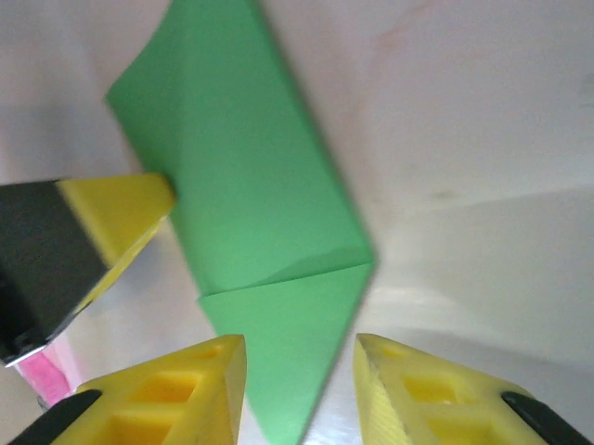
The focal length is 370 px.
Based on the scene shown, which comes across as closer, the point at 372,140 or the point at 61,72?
the point at 372,140

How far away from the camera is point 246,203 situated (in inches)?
5.31

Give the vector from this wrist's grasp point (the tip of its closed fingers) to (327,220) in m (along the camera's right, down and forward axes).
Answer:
(0.009, -0.034, 0.021)

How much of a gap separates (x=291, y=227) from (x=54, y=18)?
6.14 inches

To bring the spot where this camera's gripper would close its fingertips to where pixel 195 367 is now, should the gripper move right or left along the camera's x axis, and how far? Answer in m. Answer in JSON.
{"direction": "left", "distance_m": 0.021}

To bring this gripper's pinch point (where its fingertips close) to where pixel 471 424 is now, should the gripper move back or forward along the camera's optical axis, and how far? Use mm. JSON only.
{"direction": "back", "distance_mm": 36}

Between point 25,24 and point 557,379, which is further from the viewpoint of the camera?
point 25,24

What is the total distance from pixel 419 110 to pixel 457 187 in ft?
0.068

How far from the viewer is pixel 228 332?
0.174 metres

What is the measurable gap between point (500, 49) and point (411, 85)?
0.063 ft

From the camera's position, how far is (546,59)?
7.0 cm

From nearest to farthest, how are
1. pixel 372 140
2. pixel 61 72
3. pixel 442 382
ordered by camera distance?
1. pixel 442 382
2. pixel 372 140
3. pixel 61 72

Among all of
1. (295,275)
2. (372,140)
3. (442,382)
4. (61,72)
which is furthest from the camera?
(61,72)

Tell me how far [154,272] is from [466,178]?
0.549 feet

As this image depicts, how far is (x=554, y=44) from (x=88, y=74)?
181mm

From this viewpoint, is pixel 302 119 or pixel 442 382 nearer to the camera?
pixel 442 382

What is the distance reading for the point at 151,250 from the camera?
0.192 meters

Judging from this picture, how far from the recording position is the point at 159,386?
7.2 cm

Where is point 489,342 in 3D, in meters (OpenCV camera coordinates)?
(0.052, 0.032, 0.097)

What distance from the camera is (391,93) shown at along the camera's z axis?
9.0cm

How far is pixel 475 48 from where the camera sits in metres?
0.076

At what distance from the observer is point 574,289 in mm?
81

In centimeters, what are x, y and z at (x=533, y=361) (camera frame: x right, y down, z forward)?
(6.0, 3.5, 9.1)

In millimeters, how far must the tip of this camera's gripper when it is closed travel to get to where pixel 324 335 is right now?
42

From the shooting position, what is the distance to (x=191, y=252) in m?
0.169

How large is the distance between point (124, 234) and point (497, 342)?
127mm

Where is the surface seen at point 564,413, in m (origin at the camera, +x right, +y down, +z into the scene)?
(0.068, 0.048, 0.091)
